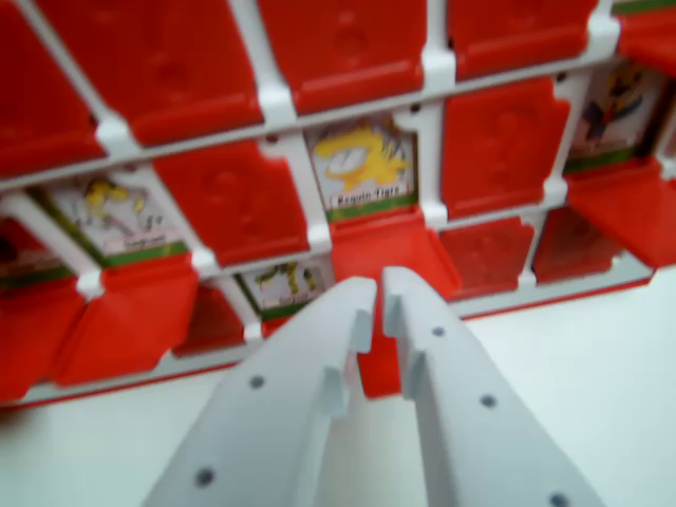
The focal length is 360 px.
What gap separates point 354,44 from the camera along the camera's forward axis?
0.063 meters

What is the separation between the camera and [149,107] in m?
0.066

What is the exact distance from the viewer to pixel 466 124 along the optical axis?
78 mm

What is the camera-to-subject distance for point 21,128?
0.066 m

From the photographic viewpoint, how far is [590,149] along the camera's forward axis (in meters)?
0.098

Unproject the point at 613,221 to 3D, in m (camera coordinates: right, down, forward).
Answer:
(0.062, -0.005, 0.084)

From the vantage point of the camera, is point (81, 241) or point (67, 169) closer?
point (67, 169)

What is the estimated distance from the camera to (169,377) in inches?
5.49

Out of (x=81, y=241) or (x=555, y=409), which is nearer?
(x=81, y=241)

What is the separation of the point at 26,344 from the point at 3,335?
0.010 m

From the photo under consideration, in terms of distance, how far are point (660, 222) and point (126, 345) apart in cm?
12.2

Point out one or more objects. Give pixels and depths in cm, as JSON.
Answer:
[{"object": "white-framed game board", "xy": [277, 104], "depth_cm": 6.8}]

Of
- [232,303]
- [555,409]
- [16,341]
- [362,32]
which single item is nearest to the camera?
[362,32]

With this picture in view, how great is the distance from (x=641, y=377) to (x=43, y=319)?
0.639 feet

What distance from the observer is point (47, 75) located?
0.199 feet

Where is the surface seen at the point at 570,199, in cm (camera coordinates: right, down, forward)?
(5.9, -1.1, 9.4)

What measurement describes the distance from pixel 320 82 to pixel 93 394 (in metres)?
0.149

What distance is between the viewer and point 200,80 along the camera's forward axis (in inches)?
2.53
